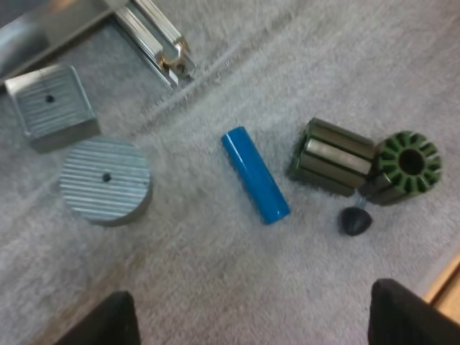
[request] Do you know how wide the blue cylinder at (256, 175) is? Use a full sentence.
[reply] The real-world width of the blue cylinder at (256, 175) is close to 0.7 in.
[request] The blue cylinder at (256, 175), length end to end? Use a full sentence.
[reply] The longest visible dimension of the blue cylinder at (256, 175) is 2.5 in.
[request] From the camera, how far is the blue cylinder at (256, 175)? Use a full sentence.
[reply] The camera is separated from the blue cylinder at (256, 175) by 10.9 in.
